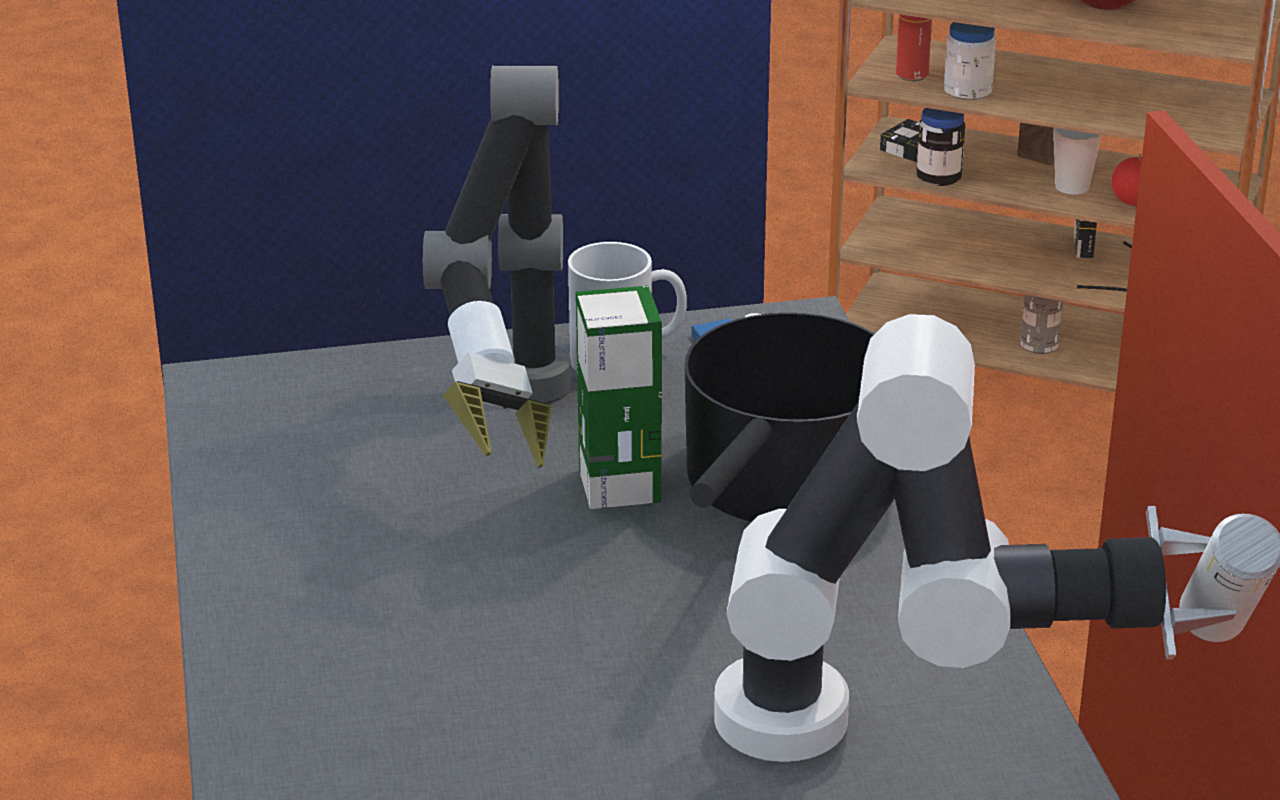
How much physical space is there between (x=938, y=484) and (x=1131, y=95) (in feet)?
7.323

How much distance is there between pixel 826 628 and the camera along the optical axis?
1.884 meters

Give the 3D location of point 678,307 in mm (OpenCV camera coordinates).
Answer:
(39, -94, 2476)

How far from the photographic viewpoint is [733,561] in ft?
7.188

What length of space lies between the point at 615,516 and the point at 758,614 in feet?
1.275

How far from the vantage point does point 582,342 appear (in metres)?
2.206

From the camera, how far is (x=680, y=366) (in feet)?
8.162

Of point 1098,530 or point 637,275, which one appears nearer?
point 637,275

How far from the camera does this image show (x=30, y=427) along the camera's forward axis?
12.850 ft

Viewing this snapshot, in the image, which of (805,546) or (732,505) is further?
(732,505)

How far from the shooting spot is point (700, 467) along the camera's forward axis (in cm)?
226.3

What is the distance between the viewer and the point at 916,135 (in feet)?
13.289

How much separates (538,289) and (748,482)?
12.08 inches

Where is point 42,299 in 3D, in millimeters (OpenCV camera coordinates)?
(-1046, -176, 4282)

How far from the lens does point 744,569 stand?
1893 mm

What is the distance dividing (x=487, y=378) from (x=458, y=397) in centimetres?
3.9
